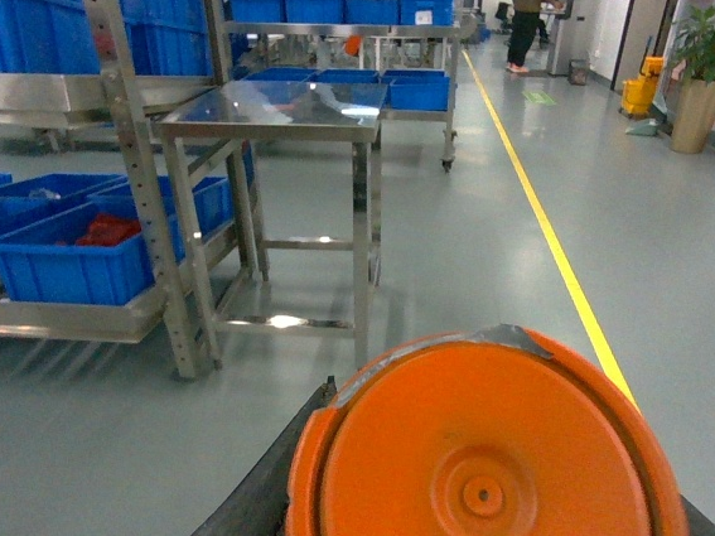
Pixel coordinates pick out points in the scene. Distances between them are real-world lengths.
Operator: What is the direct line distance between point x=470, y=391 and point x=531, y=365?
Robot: 0.9 cm.
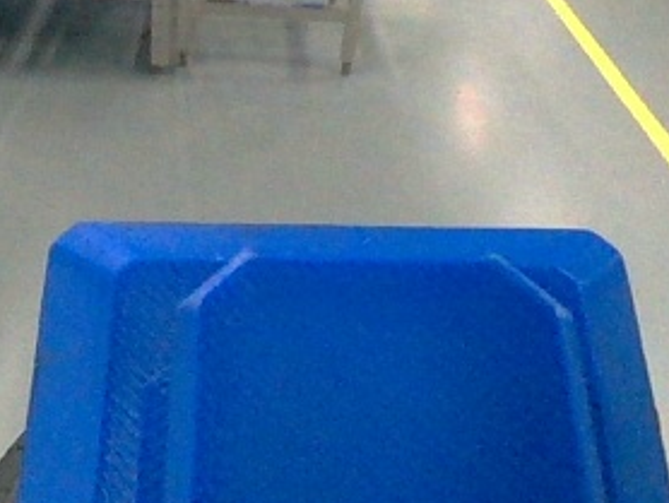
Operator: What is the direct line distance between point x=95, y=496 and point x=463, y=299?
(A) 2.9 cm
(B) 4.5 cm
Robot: (A) 2.9 cm
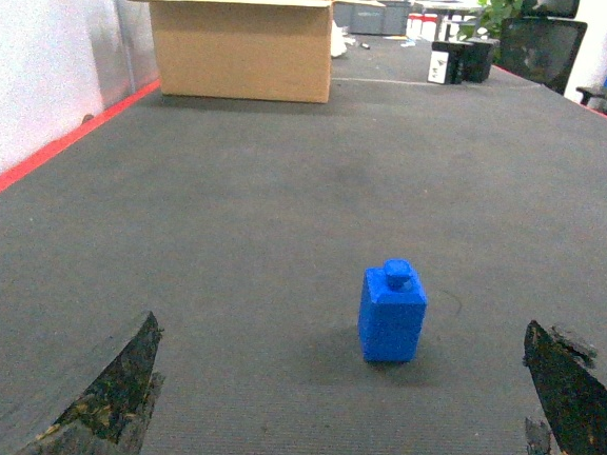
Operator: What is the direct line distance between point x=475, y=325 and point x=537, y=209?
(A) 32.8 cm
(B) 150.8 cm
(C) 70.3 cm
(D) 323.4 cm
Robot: (A) 32.8 cm
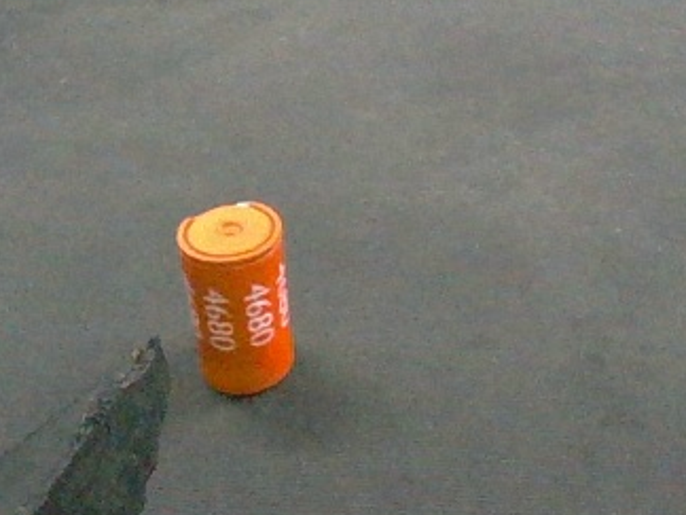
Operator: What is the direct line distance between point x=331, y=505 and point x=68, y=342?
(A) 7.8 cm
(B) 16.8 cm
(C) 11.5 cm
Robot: (B) 16.8 cm
